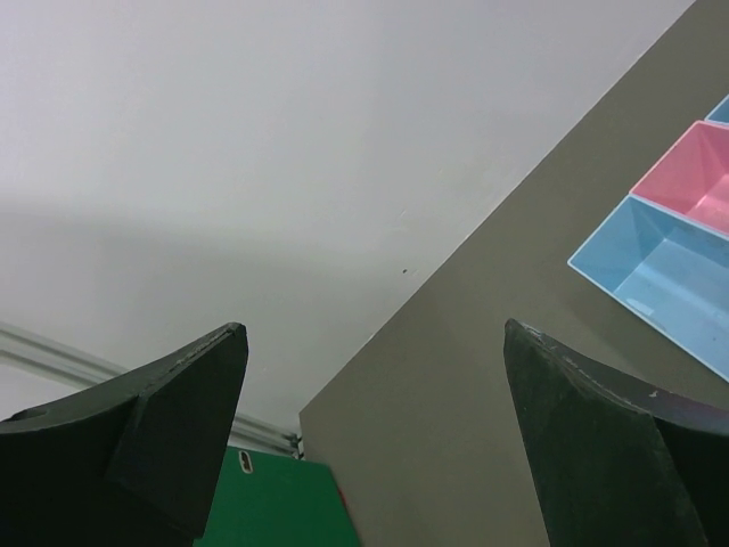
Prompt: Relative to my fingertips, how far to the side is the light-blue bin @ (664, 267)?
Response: 25.2 centimeters to the right.

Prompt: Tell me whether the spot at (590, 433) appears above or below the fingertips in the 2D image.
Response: Below.

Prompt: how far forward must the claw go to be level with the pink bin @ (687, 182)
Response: ~22.1 centimeters.

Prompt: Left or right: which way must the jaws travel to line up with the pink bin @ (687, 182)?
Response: Right.

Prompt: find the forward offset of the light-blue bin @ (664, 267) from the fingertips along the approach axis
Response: ~17.1 centimeters.

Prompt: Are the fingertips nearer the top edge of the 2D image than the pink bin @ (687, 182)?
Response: No.

